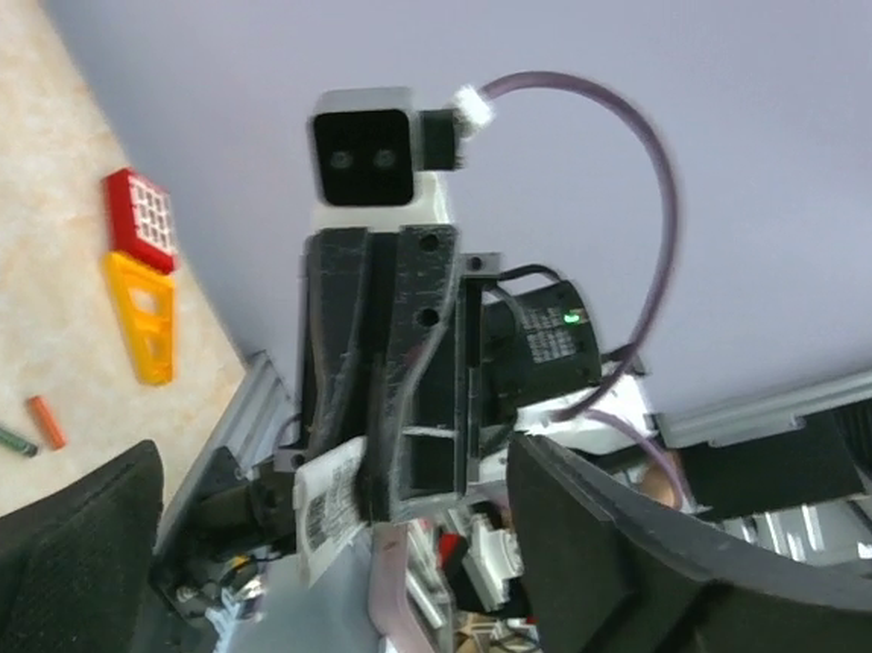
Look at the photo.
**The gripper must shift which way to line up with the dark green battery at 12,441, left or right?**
left

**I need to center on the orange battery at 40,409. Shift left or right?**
left

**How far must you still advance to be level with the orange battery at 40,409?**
20.8 cm

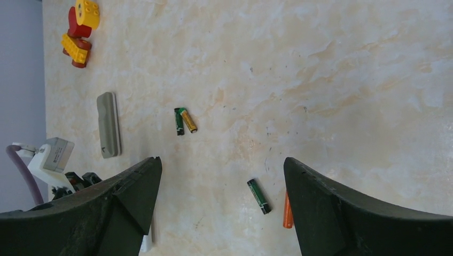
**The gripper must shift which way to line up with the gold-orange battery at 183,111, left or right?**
left

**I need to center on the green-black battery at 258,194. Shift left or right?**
right

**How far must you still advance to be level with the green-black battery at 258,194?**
3.8 cm

